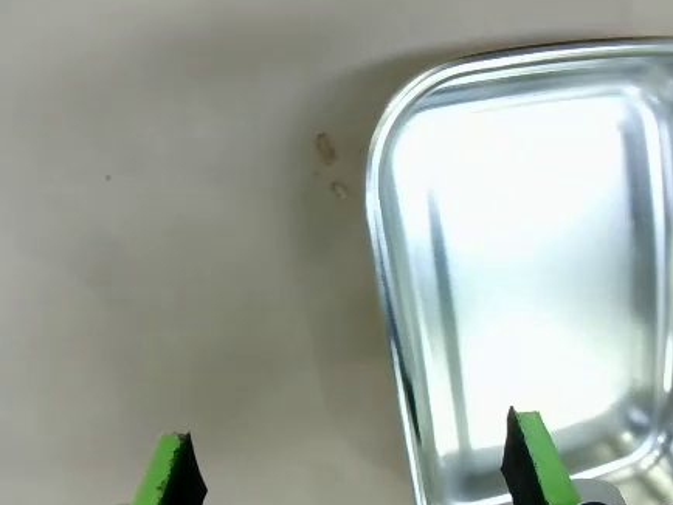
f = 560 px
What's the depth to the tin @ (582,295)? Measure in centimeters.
Estimated at 19.6 centimetres.
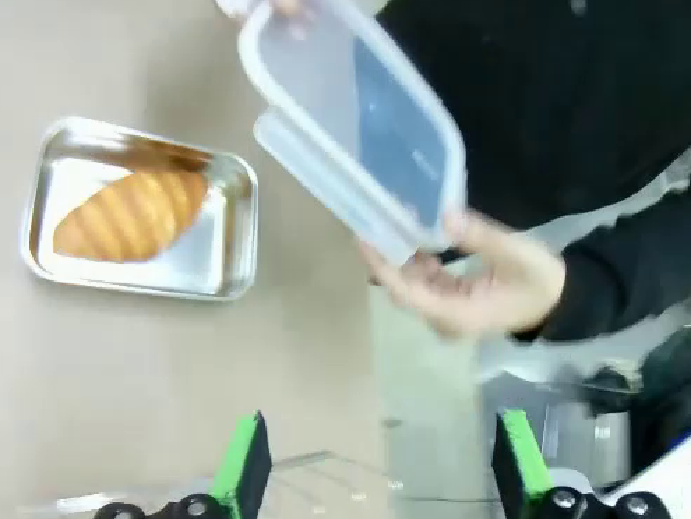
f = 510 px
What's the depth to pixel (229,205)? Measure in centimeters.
Estimated at 45.5 centimetres.
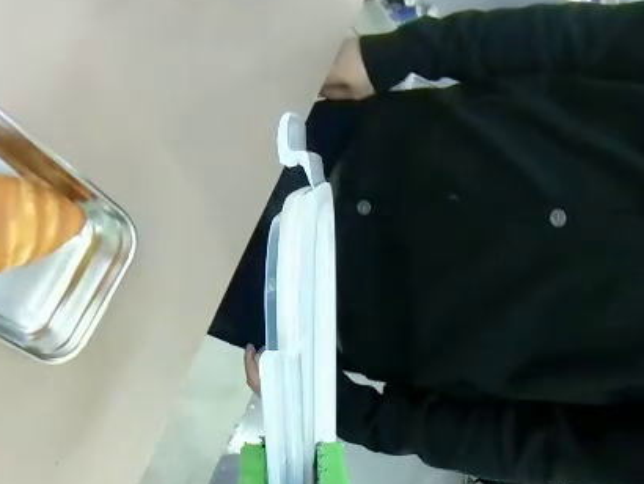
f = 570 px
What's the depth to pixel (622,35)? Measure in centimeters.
Estimated at 49.3 centimetres.
